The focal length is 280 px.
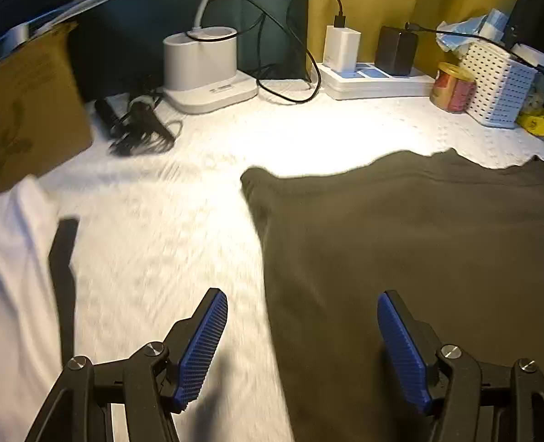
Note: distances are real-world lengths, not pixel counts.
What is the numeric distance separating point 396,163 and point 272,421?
202 mm

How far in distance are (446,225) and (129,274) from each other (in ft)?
0.71

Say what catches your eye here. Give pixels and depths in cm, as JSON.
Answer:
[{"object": "dark olive-brown garment", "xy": [465, 268], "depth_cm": 15.4}]

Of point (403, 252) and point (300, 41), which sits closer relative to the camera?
point (403, 252)

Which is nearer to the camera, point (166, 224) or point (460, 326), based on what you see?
point (460, 326)

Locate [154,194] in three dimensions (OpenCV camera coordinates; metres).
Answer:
(-0.087, -0.019, 0.193)

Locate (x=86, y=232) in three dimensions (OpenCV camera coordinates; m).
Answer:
(-0.134, 0.008, 0.169)

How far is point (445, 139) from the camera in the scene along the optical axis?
0.26 metres

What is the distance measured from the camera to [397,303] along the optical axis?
3.68 inches

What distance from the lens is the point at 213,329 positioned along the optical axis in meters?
0.10

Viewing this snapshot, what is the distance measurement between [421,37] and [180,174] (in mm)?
378

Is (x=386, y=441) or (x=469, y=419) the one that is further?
(x=386, y=441)

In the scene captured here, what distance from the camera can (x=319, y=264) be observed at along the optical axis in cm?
14.9

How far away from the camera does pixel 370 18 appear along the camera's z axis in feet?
0.91

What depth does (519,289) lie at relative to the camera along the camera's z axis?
0.14m

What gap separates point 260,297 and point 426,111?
0.32 meters

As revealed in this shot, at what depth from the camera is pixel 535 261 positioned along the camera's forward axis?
0.15 metres

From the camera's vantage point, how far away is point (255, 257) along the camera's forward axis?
164mm
